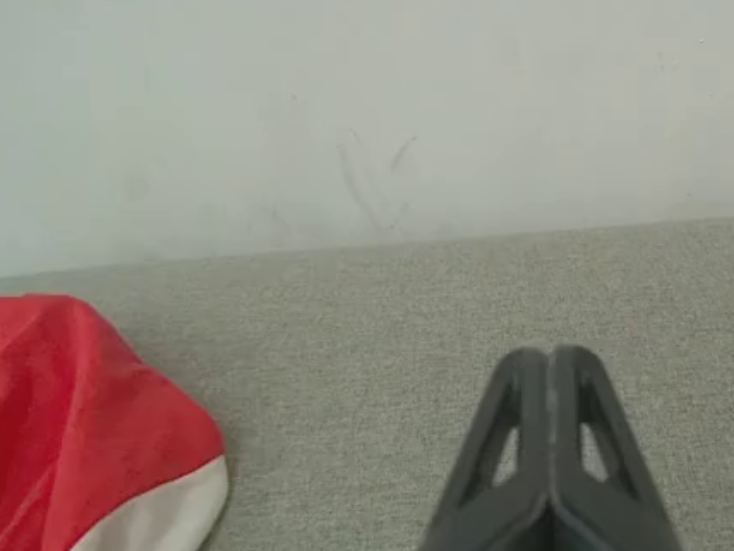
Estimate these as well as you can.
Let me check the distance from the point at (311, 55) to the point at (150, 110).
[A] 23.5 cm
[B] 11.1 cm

[B]

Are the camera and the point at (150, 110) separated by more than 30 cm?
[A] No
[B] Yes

[B]

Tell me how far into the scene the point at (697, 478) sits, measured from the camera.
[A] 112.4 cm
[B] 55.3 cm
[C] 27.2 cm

[C]

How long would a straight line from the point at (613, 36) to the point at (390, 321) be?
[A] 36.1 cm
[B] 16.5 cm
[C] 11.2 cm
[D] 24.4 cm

[D]

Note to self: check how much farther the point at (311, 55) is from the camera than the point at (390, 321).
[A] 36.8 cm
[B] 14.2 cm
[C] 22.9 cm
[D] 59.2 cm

[B]

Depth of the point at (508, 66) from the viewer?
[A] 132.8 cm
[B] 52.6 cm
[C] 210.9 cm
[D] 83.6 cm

[B]

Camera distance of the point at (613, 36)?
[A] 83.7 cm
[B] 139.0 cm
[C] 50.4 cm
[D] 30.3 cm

[C]

